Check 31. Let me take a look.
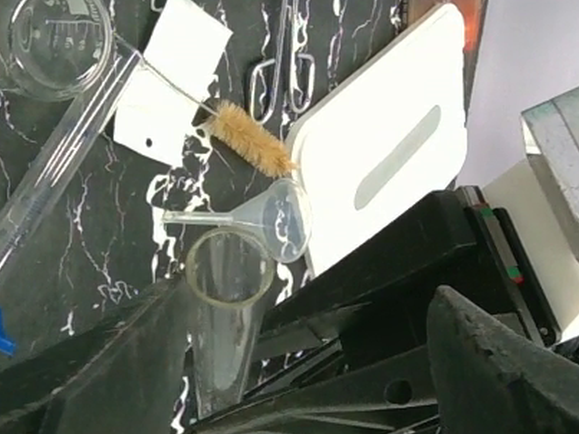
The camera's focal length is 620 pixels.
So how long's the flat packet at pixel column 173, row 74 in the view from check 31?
4 inches
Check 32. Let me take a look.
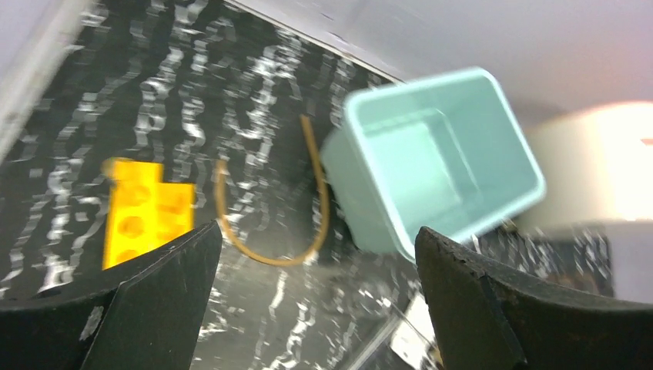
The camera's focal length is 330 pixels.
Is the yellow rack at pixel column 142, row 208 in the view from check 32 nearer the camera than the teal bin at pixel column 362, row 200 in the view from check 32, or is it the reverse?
The yellow rack
